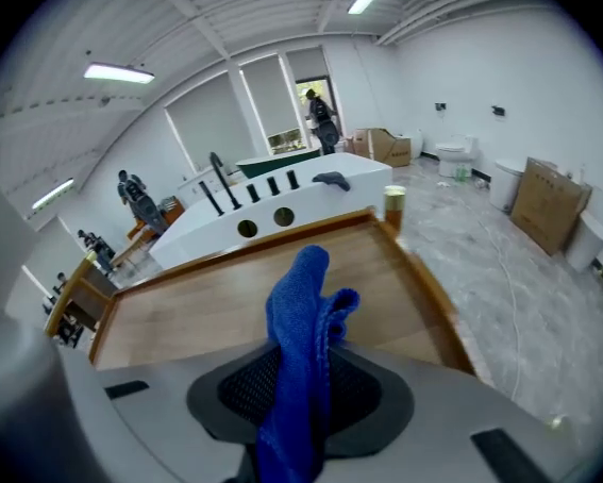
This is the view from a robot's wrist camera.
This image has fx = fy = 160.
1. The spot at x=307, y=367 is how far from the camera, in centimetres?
7.8 cm
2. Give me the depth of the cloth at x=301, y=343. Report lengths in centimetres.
8.4 cm
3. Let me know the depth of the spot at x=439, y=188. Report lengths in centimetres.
156.6 cm
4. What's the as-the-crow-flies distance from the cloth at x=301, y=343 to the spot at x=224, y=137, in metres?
3.925 m
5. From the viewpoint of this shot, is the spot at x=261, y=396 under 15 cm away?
yes
